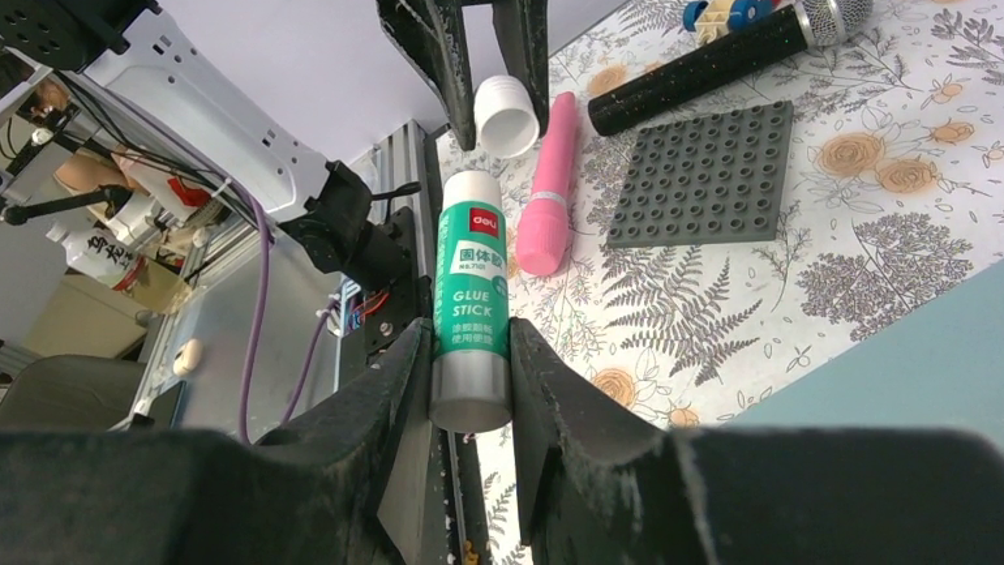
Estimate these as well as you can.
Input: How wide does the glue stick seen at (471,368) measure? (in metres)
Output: Roughly 0.018 m.
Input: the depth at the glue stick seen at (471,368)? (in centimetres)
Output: Roughly 12.6 cm.
